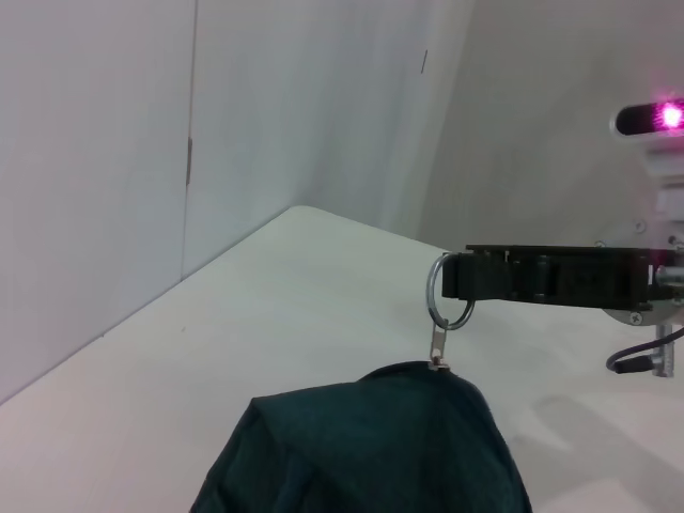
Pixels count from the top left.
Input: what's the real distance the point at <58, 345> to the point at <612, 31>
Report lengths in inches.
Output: It's about 48.4 in.
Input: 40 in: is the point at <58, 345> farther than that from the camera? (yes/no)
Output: No
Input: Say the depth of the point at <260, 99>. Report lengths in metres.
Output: Around 0.633 m.
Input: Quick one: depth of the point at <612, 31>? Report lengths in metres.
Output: I'd estimate 1.303 m.
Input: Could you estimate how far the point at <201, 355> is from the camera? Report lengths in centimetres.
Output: It's about 52.6 cm away.
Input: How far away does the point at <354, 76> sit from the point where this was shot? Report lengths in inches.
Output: Roughly 33.2 in.
